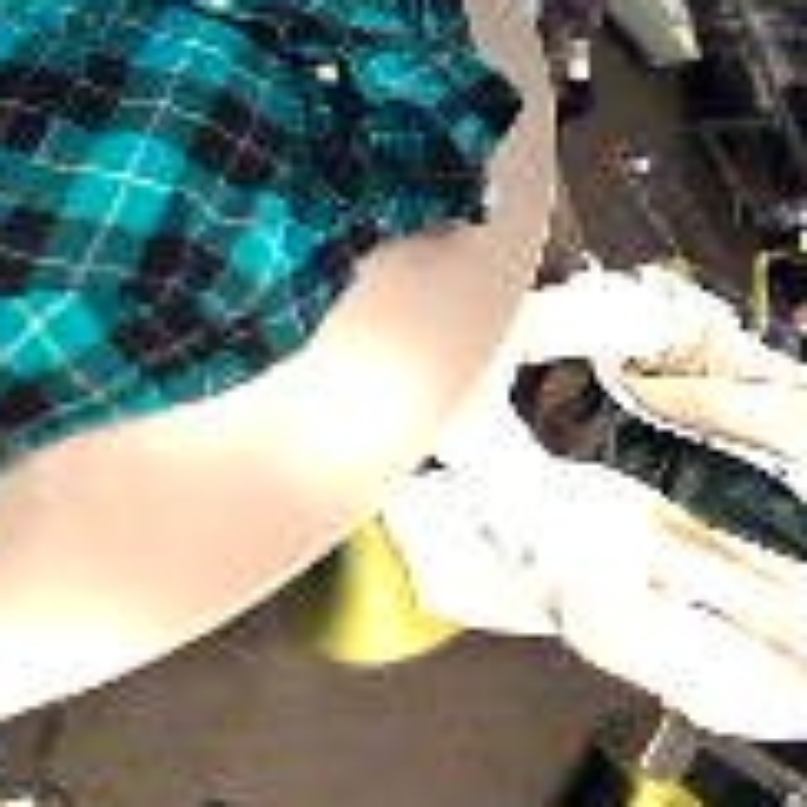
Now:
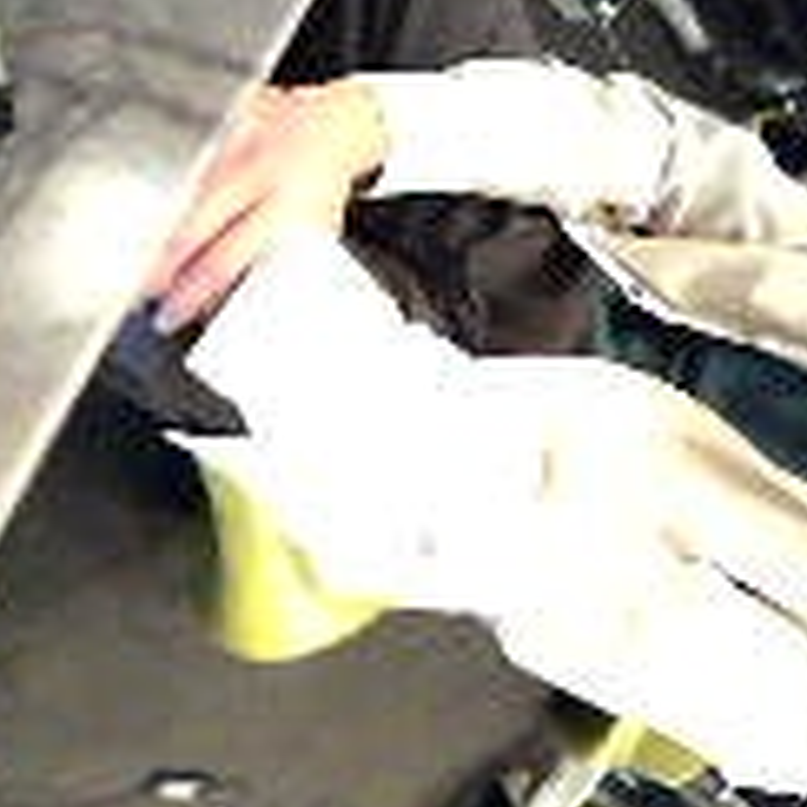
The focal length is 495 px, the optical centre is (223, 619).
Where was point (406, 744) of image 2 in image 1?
out of view
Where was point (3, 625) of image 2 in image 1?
hidden
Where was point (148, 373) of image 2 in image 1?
hidden
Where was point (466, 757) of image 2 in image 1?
out of view
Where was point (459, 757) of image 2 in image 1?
out of view
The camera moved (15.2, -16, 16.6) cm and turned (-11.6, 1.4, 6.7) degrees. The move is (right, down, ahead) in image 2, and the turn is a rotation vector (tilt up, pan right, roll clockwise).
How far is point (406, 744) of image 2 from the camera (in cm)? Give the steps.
In image 1: out of view, so can't triangulate
Estimated depth ≈ 172.5 cm
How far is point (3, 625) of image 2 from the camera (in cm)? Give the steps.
In image 1: hidden, so can't triangulate
Estimated depth ≈ 88.8 cm
